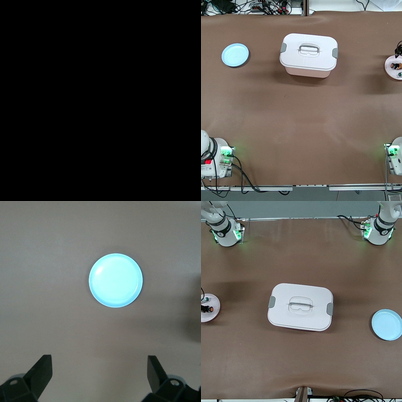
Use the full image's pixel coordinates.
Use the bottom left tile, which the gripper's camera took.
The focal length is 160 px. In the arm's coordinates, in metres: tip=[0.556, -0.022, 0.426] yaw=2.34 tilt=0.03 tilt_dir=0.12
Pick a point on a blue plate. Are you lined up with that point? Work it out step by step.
Blue plate: at (115, 280)
Where the gripper would land: (109, 307)
Gap right in the picture ≈ 0.024 m
Gap up in the picture ≈ 0.095 m
Picture right, in the arm's axes = (cos(yaw), sin(yaw)) = (cos(2.34), sin(2.34)) = (-0.696, 0.718)
Picture up, in the arm's axes = (-sin(yaw), cos(yaw)) = (-0.718, -0.696)
Move = gap right * picture right + gap up * picture up = 0.024 * (-0.696, 0.718) + 0.095 * (-0.718, -0.696) = (-0.085, -0.049) m
Goal = tip + move = (0.556, -0.022) + (-0.085, -0.049) = (0.471, -0.071) m
Length of the move = sqrt((-0.085)^2 + (-0.049)^2) = 0.098 m
Lined up (within 0.02 m)? 0.098 >= 0.02, so no
